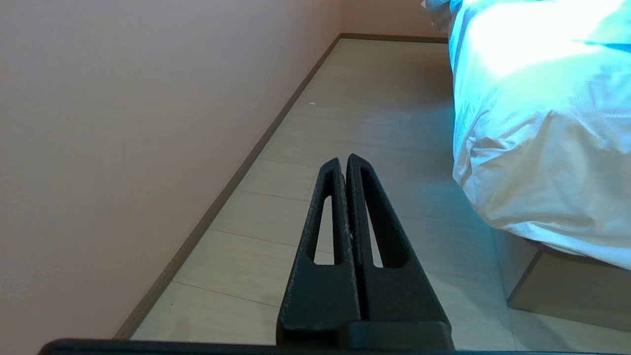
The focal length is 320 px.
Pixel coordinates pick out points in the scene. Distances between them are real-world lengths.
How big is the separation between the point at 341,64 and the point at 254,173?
125.1cm

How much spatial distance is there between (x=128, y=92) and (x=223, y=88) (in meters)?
0.383

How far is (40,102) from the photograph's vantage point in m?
0.508

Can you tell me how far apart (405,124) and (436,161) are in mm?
312

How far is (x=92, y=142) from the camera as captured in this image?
606 mm

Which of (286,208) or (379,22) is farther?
(379,22)

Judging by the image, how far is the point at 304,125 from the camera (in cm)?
153.6

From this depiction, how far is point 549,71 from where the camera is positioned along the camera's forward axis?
0.511 m

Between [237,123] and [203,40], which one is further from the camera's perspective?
[237,123]

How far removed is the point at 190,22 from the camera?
2.720 ft

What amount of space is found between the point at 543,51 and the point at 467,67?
7.56 inches

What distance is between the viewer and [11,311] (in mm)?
508

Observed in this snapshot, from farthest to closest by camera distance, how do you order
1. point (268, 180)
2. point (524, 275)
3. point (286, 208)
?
point (268, 180)
point (286, 208)
point (524, 275)

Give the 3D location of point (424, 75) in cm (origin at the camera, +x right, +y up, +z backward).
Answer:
(66.1, 65.5, -198.6)

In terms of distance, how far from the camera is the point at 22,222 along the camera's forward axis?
505 mm

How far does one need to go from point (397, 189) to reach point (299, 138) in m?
0.512

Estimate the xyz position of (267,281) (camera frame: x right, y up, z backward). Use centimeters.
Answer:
(-13.7, -27.6, -88.4)

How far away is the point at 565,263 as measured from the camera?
65.4 cm

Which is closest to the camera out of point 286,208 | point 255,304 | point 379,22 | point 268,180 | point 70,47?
point 70,47

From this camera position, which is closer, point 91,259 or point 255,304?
point 91,259

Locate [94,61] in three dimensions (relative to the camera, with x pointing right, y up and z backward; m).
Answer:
(-0.412, 0.221, -0.588)

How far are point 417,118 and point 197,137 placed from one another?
1.061 metres

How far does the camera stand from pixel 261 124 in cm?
134.2
